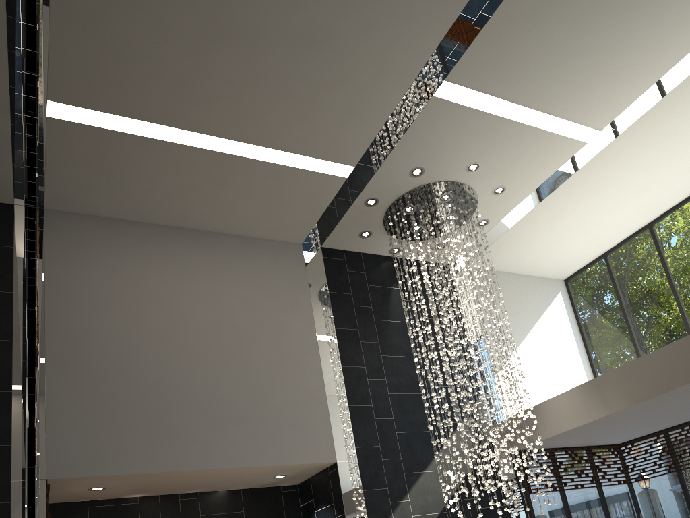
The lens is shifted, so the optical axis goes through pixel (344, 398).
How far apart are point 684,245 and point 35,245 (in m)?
8.82

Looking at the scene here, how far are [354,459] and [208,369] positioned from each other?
6.92 ft

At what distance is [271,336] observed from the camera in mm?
7406

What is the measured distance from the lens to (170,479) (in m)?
6.64

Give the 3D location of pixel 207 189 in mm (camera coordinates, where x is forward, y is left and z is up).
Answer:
(6761, 1603, 2436)

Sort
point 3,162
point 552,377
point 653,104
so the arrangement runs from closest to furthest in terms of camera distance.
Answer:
point 3,162
point 653,104
point 552,377

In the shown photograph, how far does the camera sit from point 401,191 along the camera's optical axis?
24.3 feet

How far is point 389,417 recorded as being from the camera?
7.80 metres

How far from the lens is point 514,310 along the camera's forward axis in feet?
31.9

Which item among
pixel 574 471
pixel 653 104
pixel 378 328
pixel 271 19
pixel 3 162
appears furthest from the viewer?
pixel 574 471

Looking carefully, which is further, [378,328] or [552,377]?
[552,377]

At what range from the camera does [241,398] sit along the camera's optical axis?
273 inches

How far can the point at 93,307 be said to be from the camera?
21.3 feet

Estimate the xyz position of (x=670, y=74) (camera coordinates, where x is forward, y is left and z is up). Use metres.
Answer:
(6.23, -3.49, 3.47)

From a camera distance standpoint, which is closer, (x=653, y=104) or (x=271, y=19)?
(x=271, y=19)

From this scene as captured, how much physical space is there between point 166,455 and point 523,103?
17.8 feet

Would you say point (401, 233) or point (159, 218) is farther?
point (401, 233)

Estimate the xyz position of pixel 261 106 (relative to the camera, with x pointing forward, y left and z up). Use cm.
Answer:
(575, 83, 289)

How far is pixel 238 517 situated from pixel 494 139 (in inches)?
223

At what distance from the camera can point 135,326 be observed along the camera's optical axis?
6.64 m

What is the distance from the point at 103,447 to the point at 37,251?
2.35 meters

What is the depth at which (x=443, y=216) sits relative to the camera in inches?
299

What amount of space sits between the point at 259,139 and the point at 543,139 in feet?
11.0
